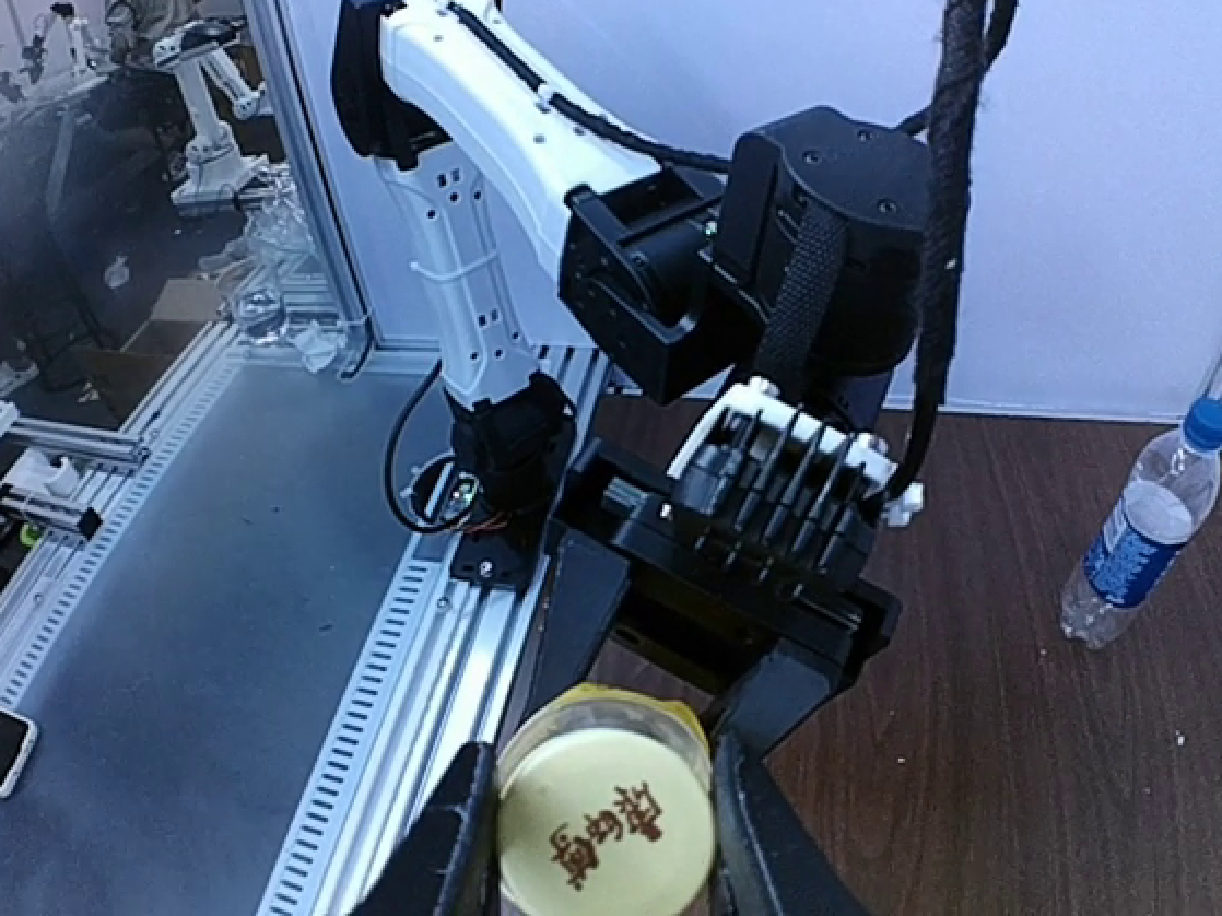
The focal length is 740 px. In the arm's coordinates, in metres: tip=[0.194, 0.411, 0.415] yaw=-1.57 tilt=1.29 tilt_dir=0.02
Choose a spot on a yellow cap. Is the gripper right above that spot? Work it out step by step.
Yellow cap: at (604, 831)
Spot straight below the gripper: (604, 784)
Error right in the image ≈ 0.000 m
Error up in the image ≈ -0.010 m
Image right, in the arm's axes = (cos(yaw), sin(yaw)) = (cos(-1.57), sin(-1.57)) = (0.001, -1.000)
Image up, in the arm's axes = (-sin(yaw), cos(yaw)) = (1.000, 0.001)
Move = error right × image right + error up × image up = 0.000 × (0.001, -1.000) + (-0.010) × (1.000, 0.001) = (-0.010, 0.000) m
Target = tip + move = (0.194, 0.411) + (-0.010, 0.000) = (0.184, 0.411) m
Length of the move = √((-0.010)² + 0.000²) = 0.010 m
Lined up (within 0.02 m)? 0.010 < 0.02, so yes
